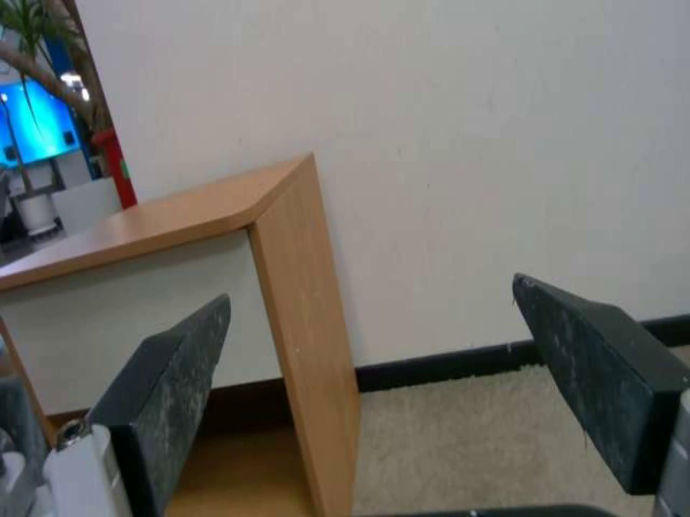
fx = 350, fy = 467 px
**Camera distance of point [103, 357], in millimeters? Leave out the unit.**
473

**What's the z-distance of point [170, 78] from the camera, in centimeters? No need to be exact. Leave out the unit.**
70

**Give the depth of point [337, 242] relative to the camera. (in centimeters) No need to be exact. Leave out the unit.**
77

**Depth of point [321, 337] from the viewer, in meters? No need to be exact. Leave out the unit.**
0.57

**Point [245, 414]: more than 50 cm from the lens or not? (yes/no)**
Yes

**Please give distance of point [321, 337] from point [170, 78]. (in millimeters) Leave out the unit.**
502

